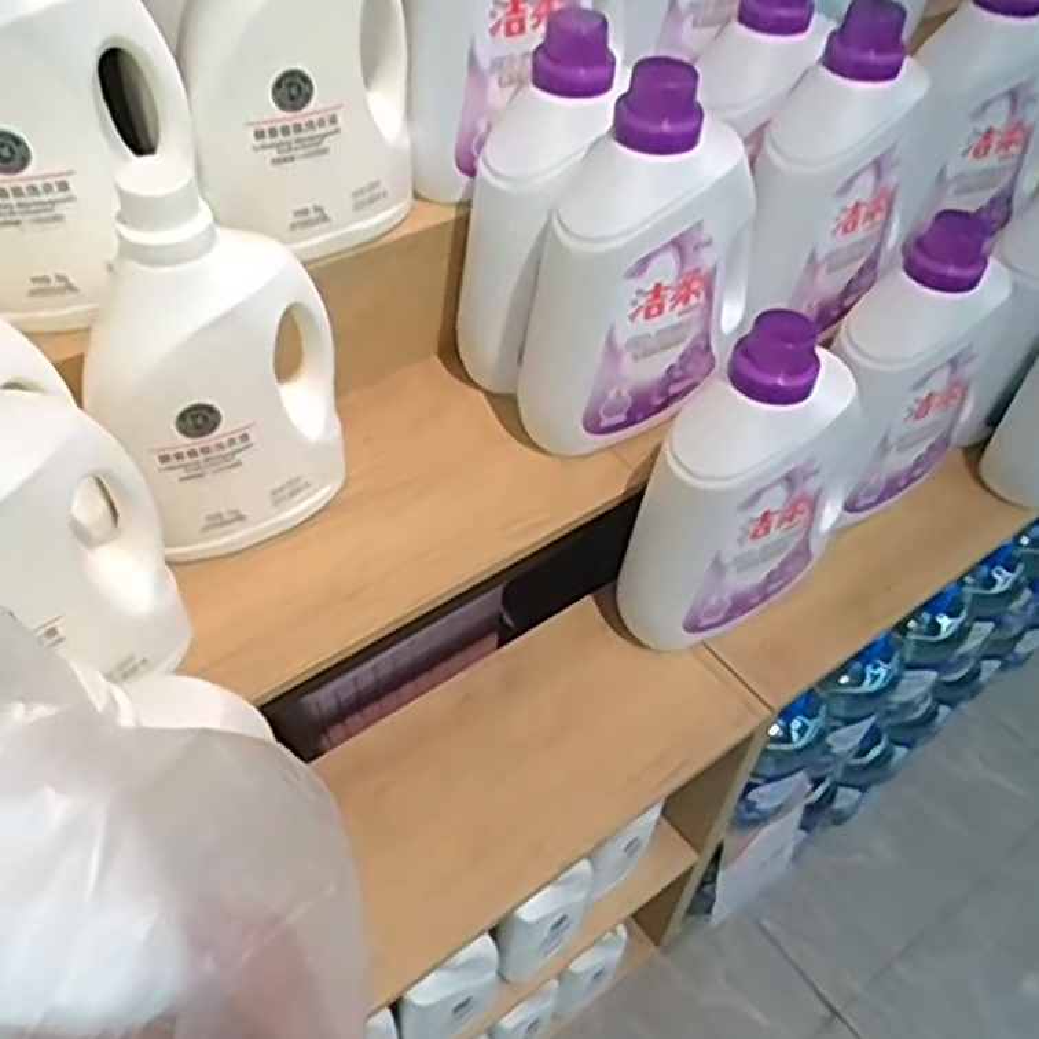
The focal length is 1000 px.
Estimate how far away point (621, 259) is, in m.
0.807
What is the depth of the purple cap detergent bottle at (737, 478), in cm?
85.9
